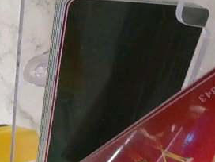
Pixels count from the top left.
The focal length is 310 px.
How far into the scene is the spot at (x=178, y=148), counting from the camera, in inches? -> 4.1 inches
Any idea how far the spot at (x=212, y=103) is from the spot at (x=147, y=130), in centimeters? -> 2.3 centimeters
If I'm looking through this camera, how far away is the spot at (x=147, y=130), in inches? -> 4.1 inches
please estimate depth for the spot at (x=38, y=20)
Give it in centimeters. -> 29.4 centimeters
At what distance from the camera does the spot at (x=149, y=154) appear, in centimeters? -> 10.7 centimeters
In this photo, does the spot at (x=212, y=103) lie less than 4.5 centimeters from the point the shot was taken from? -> no
